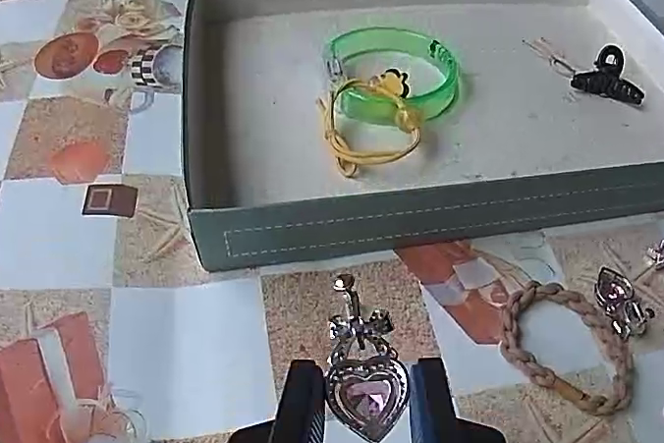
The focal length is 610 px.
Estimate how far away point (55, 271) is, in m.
0.233
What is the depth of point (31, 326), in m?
0.214
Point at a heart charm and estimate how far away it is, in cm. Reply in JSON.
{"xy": [369, 390], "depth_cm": 12.5}
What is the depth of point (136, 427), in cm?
19.7
